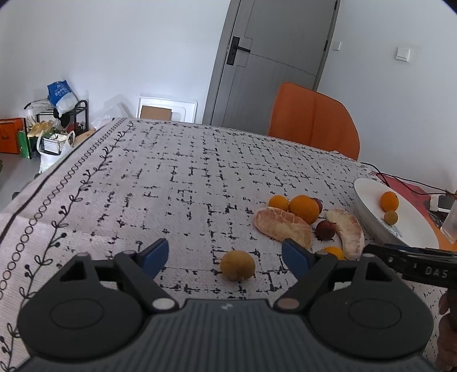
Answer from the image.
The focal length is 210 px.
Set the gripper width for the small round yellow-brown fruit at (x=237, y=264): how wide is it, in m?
Approx. 0.028 meters
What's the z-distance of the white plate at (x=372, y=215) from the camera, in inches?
Approx. 9.4 inches
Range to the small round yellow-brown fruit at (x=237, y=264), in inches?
Approx. 6.3 inches
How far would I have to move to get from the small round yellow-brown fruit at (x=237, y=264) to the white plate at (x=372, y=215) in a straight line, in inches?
Approx. 8.1 inches
